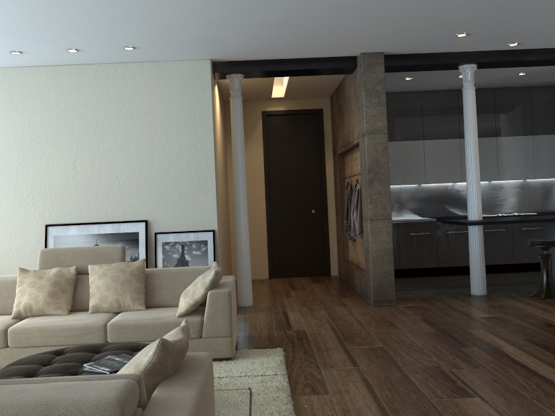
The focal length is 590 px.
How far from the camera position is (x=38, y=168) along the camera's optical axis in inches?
271

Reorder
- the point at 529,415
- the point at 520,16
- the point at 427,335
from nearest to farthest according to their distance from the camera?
the point at 529,415
the point at 427,335
the point at 520,16

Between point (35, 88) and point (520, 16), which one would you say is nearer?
point (520, 16)

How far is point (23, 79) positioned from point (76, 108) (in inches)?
27.7

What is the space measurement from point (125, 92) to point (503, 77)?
18.3 ft

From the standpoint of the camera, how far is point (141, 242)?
22.6 ft

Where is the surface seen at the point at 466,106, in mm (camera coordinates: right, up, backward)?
(2378, 1285, -7512)

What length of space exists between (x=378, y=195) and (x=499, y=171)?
12.2 ft

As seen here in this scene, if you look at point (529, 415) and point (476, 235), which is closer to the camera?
point (529, 415)

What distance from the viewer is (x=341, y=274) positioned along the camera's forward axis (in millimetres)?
9590

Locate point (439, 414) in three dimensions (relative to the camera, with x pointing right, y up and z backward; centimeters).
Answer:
(94, -120, -349)

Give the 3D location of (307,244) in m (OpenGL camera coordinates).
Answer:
(0.50, -0.61, -10.02)

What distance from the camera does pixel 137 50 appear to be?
642 centimetres

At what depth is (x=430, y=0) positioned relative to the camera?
5236 mm

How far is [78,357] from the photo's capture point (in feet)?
12.2

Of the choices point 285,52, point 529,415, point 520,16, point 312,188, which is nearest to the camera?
point 529,415

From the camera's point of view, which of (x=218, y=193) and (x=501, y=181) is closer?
(x=218, y=193)

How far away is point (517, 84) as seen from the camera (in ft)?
31.3

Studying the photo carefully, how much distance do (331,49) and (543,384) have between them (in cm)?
425

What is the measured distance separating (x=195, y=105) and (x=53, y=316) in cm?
301

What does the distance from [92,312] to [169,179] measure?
225cm

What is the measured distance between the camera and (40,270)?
5.32 metres

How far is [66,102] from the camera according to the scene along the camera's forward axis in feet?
22.6
